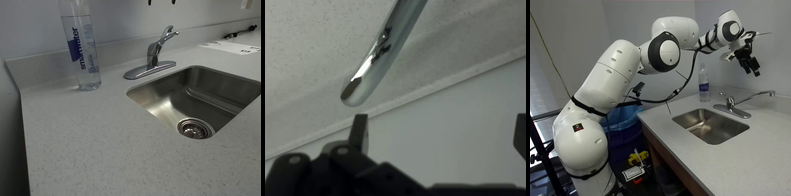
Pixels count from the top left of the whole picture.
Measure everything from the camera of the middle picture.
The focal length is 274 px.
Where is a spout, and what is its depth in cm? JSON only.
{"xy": [386, 42], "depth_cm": 24.3}
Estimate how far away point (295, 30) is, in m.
0.376
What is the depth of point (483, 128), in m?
0.252
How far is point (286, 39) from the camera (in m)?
0.386
